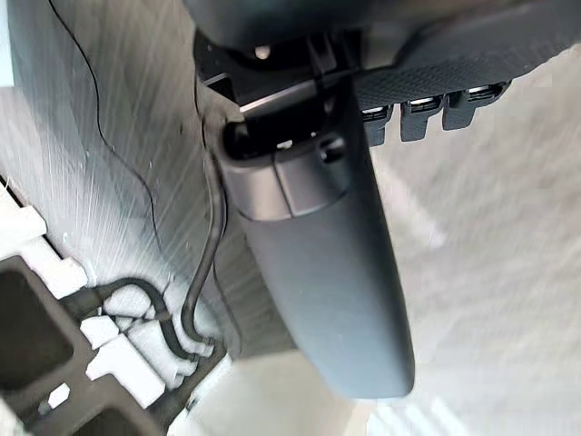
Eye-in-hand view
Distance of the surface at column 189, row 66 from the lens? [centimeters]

64.3 centimeters

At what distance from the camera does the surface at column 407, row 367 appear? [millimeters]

74 millimeters

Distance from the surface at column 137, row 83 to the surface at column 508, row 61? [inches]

35.9 inches

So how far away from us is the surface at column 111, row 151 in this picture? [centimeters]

97.1 centimeters

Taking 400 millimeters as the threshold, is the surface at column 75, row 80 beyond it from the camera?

yep

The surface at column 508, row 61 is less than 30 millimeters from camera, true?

nope

